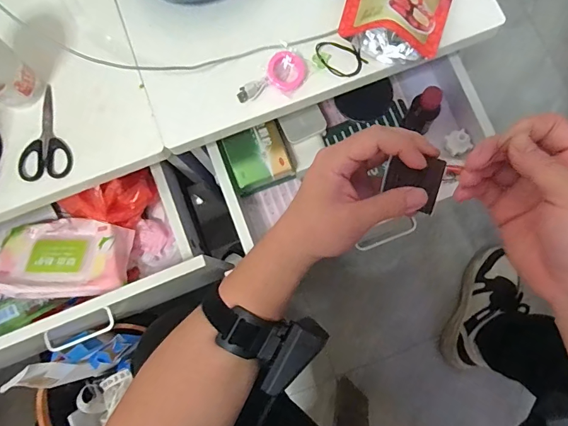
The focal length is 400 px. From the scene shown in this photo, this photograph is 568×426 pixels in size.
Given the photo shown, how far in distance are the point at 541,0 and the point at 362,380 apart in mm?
1055

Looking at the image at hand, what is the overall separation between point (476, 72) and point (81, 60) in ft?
2.763

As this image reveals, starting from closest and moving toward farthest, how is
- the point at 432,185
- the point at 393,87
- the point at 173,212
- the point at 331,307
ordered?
the point at 432,185 < the point at 173,212 < the point at 393,87 < the point at 331,307

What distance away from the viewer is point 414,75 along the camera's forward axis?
65.6 centimetres

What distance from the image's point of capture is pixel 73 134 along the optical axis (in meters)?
0.557

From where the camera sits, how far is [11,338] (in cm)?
52.6

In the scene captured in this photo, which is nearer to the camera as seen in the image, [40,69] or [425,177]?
[425,177]

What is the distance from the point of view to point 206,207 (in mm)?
755

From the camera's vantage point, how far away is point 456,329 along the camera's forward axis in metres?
0.817

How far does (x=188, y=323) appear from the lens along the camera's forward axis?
0.345 meters

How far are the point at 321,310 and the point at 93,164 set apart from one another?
0.580 metres

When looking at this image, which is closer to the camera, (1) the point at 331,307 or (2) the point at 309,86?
(2) the point at 309,86

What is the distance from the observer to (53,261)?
0.587 m

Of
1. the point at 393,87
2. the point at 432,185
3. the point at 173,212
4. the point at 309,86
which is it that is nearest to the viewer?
the point at 432,185

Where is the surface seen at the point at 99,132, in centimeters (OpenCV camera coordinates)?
(-23.8, -10.3, 54.8)

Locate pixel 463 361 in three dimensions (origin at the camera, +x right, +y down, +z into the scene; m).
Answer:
(0.383, 0.318, 0.804)

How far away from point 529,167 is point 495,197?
0.051 m

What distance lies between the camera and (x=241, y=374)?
1.103ft

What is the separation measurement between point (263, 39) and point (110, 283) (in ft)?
1.424

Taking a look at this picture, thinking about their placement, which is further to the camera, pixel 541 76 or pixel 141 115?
pixel 541 76

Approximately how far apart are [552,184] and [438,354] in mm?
712

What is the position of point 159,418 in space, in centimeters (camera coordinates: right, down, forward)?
(-9.6, 16.2, 31.5)

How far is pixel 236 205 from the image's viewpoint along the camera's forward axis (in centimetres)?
58.8
